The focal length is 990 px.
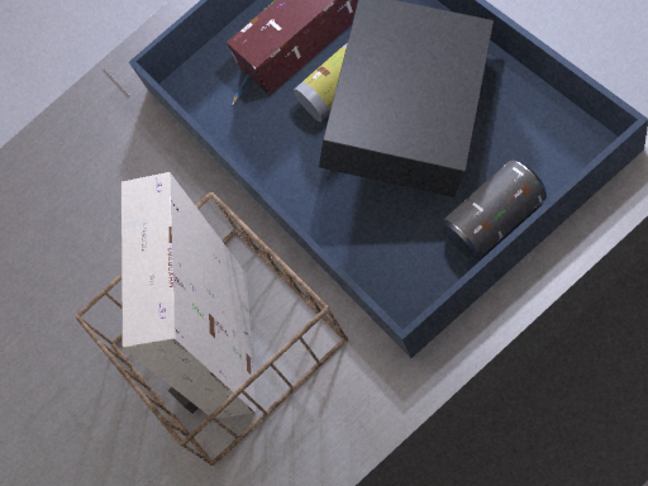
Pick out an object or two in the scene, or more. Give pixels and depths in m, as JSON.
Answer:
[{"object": "can", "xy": [494, 209], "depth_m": 1.225}, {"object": "box", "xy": [184, 298], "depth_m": 1.045}]

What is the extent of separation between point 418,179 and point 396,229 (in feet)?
0.28

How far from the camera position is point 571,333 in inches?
29.67

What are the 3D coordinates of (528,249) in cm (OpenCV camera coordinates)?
(25.5, 0.9, 125.4)

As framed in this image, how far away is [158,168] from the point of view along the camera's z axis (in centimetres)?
144.2

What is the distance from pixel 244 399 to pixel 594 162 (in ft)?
1.68

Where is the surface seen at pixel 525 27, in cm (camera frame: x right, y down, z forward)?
(48.4, -51.9, 242.9)

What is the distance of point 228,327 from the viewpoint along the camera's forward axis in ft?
3.93

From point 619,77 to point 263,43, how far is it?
1194 mm

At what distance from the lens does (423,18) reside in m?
1.31

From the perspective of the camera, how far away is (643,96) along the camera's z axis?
2284 millimetres

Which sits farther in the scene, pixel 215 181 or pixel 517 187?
pixel 215 181

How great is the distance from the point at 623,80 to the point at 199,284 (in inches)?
59.67

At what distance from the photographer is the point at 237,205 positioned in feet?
4.55

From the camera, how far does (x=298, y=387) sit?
4.120 ft

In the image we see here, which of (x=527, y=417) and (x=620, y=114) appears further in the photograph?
(x=620, y=114)

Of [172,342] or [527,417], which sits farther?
[172,342]

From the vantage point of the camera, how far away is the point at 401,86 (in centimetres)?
126.5
